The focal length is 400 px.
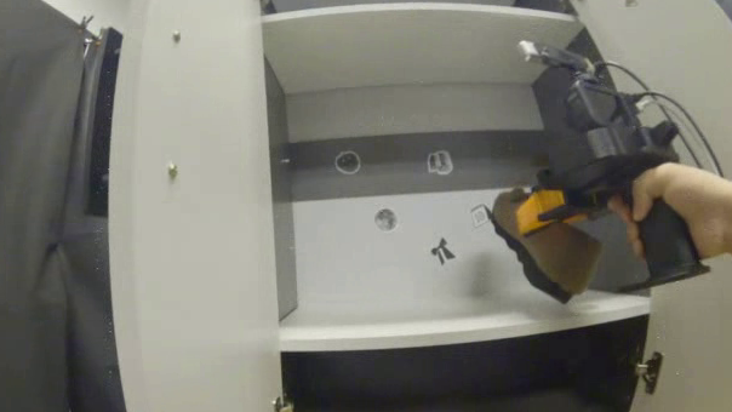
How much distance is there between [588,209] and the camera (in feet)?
1.105

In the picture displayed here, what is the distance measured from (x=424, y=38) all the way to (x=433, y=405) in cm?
64.2

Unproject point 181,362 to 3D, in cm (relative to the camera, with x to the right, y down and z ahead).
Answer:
(-9.0, 9.1, 16.5)

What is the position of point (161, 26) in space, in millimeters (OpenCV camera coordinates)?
(-110, -125, 183)

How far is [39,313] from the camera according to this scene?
604 millimetres

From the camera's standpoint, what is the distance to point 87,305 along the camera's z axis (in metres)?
0.667

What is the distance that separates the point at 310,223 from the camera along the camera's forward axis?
0.620m

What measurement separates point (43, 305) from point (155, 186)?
805 millimetres

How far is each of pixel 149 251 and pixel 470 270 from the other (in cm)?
53.4

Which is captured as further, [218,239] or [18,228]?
[18,228]

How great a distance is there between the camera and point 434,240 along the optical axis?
611 mm

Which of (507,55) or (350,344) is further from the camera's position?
(507,55)

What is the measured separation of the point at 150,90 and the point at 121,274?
0.352 feet

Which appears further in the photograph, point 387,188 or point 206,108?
point 387,188

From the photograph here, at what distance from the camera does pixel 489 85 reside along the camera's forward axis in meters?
0.667

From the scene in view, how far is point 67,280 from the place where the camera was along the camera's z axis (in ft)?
2.208

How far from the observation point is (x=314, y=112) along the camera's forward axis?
0.650 metres
